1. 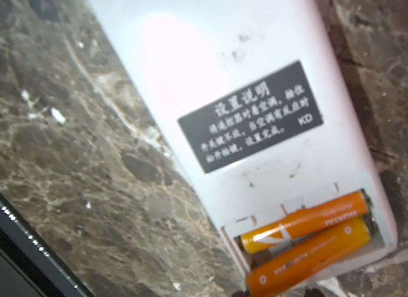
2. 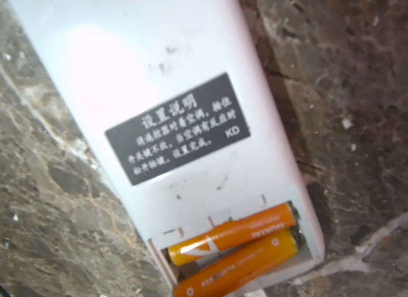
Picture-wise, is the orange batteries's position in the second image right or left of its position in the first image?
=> left
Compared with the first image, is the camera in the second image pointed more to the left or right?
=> right
